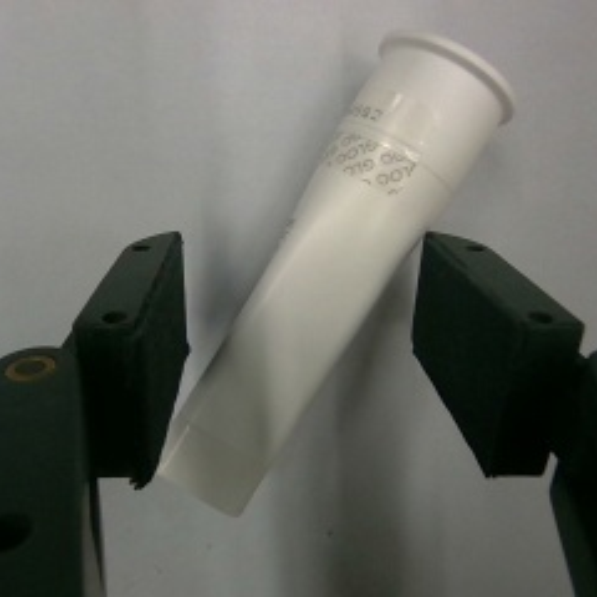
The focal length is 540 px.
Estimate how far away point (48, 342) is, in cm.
11.7
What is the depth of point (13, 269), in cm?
11.6
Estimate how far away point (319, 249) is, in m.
0.09
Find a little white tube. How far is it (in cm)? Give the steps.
Pixel: (429, 108)
Edges: (200, 495), (465, 48)
Apparent size = sqrt((465 - 200)**2 + (495 - 48)**2) = 520 px
Actual size ~ 8.9 cm
Distance = focal length * actual size / apparent size = 540 * 8.9 / 520 = 9.2 cm
